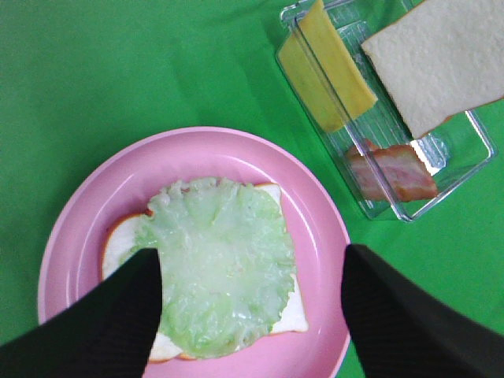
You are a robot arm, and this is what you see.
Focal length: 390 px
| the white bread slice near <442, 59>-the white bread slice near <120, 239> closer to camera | The white bread slice near <120, 239> |
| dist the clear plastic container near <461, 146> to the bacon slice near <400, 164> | 0.165 m |
